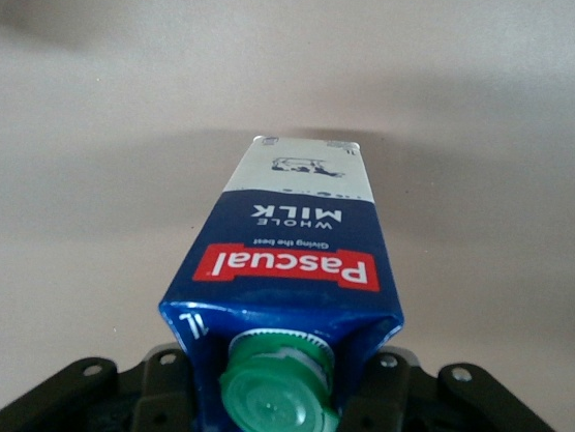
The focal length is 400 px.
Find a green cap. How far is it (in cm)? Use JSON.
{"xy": [274, 397], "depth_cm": 10.8}
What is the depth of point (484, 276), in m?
0.427
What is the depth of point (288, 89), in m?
0.366
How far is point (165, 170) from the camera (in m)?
0.386
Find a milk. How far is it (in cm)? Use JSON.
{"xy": [290, 257], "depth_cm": 12.8}
